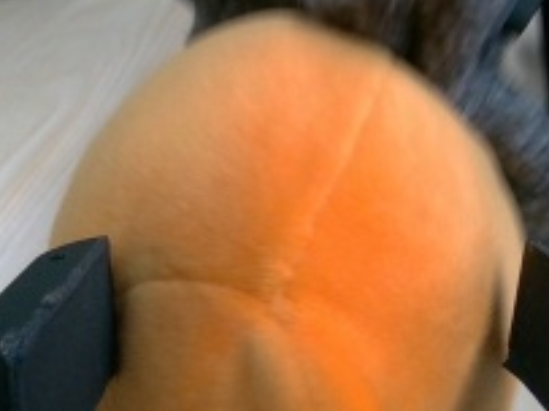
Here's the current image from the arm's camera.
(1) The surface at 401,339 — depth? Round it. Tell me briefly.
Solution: I'd say 10 cm.
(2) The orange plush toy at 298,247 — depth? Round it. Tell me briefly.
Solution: I'd say 9 cm.
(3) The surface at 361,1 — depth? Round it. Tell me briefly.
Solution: I'd say 12 cm.
